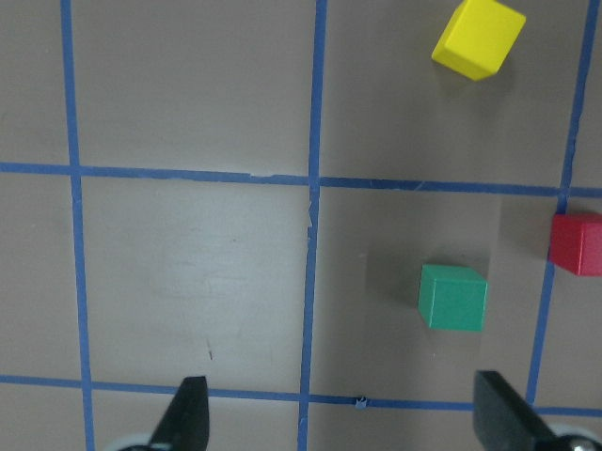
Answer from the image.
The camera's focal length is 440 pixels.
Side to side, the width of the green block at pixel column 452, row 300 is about 6.1 cm.
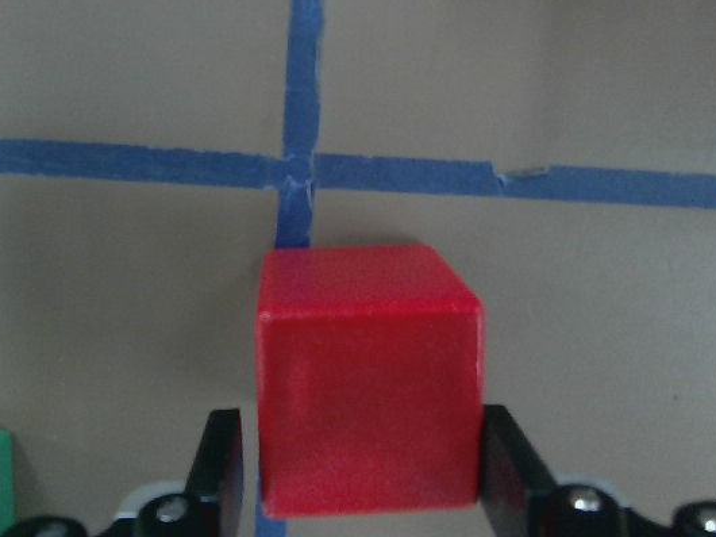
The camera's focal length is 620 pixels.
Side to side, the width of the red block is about 4.9 cm.
